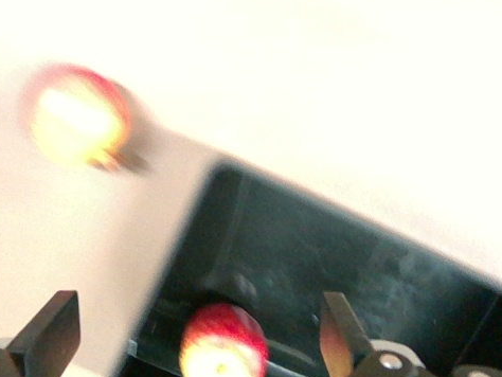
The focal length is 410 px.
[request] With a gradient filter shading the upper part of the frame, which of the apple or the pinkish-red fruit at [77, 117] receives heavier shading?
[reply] the pinkish-red fruit
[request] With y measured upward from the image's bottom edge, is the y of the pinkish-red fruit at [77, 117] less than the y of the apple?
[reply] no
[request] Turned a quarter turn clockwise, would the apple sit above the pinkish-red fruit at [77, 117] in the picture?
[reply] no
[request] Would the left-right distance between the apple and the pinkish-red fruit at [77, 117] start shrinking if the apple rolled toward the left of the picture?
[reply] yes
